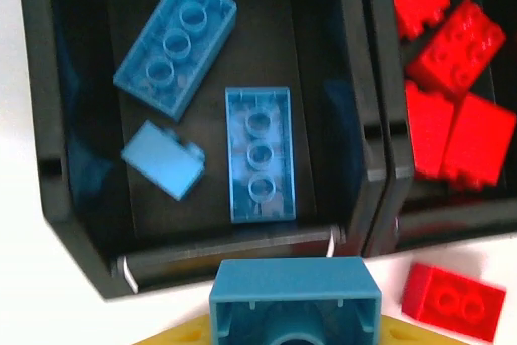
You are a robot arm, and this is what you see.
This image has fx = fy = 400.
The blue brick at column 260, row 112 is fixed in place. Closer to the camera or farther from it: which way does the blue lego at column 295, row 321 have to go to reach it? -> Farther.
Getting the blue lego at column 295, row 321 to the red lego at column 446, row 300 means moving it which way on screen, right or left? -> Right.
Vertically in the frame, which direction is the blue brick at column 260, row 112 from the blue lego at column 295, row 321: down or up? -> Up.
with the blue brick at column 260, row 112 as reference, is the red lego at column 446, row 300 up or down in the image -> Down.
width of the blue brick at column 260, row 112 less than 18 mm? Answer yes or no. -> No.
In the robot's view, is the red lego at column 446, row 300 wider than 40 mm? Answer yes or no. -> No.
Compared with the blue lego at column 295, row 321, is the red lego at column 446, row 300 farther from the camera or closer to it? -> Farther.
